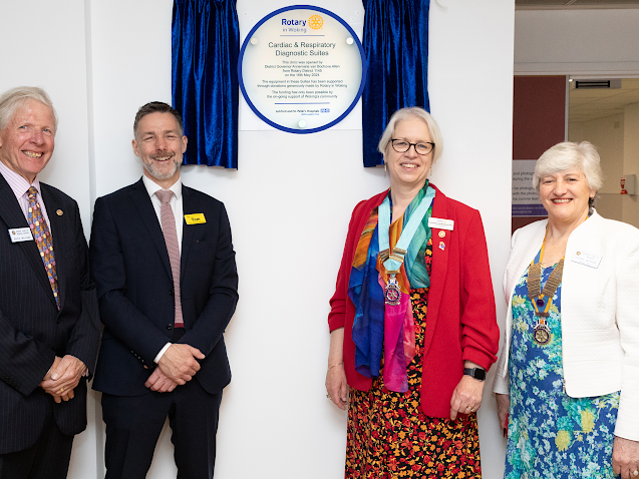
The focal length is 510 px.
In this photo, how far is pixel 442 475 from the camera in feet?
6.67

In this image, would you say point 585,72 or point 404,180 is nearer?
point 404,180

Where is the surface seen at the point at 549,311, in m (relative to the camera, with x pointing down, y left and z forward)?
(0.27, -0.85, 1.92)

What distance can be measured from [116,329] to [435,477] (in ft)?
4.65

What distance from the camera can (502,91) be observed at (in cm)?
259

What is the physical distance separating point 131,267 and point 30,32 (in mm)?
1263

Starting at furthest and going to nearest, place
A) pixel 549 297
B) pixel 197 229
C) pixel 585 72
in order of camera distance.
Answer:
pixel 585 72 → pixel 197 229 → pixel 549 297

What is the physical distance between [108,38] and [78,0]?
206 millimetres

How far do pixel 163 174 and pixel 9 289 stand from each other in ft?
2.48

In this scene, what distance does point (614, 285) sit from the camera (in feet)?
6.07

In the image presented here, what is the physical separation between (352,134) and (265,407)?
1466mm

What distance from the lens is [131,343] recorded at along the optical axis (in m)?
2.06

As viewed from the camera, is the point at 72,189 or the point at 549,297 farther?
the point at 72,189

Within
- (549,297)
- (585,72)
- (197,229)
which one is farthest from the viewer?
(585,72)

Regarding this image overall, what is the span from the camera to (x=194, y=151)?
2505 millimetres

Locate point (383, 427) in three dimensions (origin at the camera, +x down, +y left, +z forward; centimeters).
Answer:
(75, -26, 205)

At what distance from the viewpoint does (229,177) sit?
8.46 ft

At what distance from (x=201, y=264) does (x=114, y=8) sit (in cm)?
139

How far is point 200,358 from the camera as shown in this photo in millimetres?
2132

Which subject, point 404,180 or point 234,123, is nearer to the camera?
point 404,180

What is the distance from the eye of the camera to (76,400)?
2.02 m

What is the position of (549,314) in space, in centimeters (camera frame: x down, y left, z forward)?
(28, -85, 191)

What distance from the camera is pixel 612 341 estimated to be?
6.13ft
